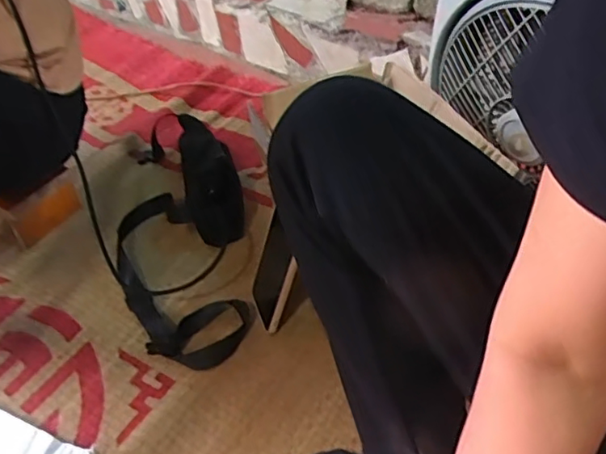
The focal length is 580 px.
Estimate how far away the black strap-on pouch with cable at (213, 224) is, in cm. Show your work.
Edges: (181, 113), (199, 370)
Actual size ≈ 33.2 cm
Size in pixels = √((199 - 181)² + (370 - 113)²) = 258 px
Distance = focal length × actual size / size in pixels = 580 × 33.2 / 258 = 74.6 cm
